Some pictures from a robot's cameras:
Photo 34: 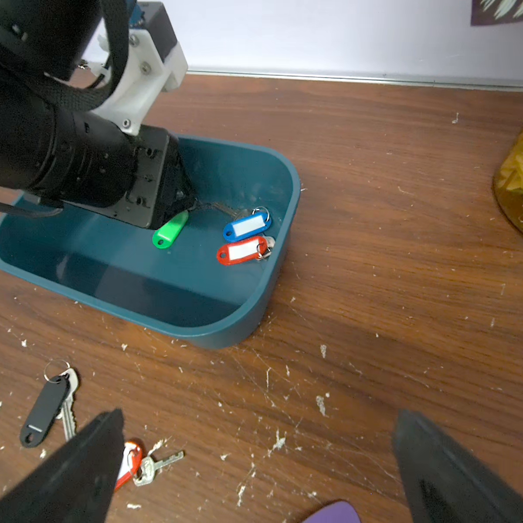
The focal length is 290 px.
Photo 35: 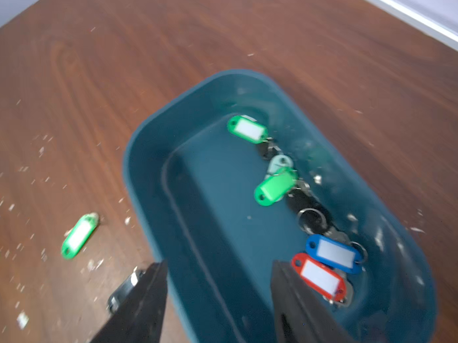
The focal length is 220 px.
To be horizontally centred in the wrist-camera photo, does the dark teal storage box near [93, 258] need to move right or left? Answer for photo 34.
Right.
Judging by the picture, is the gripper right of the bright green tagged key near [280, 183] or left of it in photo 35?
Left.
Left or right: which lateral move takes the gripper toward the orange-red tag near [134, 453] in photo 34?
Left.
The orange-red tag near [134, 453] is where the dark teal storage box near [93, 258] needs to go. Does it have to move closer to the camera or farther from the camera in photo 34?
Closer.
